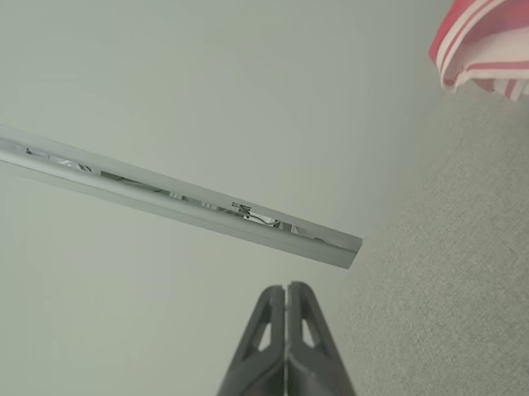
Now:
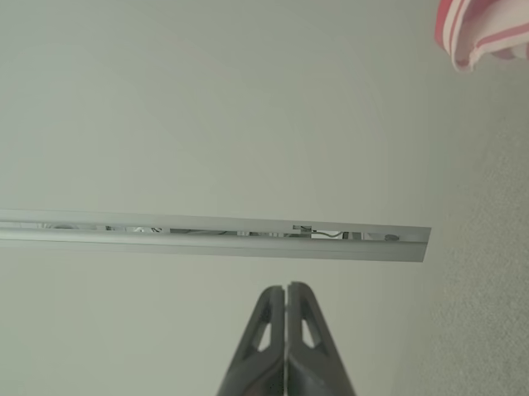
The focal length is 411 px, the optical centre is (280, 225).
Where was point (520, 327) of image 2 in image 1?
[429, 337]
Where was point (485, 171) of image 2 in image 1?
[429, 192]
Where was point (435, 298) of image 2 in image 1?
[352, 299]
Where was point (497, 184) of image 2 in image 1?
[438, 205]
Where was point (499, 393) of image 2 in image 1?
[396, 393]
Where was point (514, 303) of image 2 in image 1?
[429, 315]
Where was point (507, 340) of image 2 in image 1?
[415, 346]
